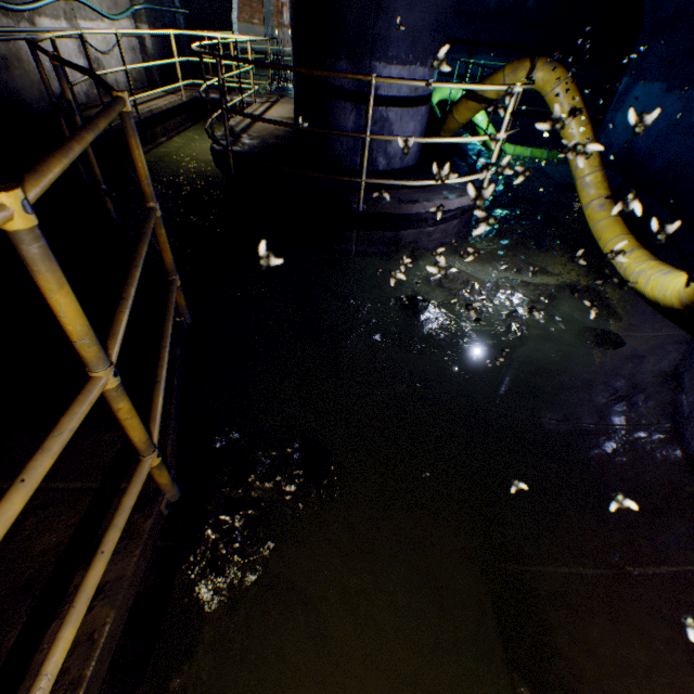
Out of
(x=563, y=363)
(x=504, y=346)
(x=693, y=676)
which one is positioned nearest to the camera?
(x=693, y=676)

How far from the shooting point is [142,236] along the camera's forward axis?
1657 millimetres

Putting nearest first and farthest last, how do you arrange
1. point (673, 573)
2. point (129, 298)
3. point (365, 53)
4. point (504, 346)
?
point (129, 298) < point (673, 573) < point (504, 346) < point (365, 53)

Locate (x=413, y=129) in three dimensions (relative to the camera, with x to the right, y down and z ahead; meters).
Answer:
(1.02, -3.32, 5.30)

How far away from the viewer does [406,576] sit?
2209mm

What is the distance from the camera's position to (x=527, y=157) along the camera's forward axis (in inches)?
403

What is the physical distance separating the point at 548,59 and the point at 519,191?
2.99 metres

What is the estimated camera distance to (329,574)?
218 centimetres

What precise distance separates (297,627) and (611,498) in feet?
7.39

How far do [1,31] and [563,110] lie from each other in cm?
872

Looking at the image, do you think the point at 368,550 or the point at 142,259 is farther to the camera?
the point at 368,550

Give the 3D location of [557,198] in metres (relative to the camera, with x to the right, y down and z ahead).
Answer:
(4.73, -3.32, 7.79)

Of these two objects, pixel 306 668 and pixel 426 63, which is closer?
pixel 306 668

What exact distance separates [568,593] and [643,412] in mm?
1671

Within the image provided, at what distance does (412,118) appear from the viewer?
515cm

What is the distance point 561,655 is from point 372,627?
1015 millimetres

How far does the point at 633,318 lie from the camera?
13.8 feet

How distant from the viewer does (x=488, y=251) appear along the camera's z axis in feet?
17.1

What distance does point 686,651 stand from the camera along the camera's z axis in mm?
1812

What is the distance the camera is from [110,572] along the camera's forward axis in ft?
4.19

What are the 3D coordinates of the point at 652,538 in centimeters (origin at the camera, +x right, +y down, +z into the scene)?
(193, 121, 219)

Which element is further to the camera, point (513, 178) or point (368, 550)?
point (513, 178)

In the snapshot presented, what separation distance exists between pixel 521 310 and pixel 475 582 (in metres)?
3.09
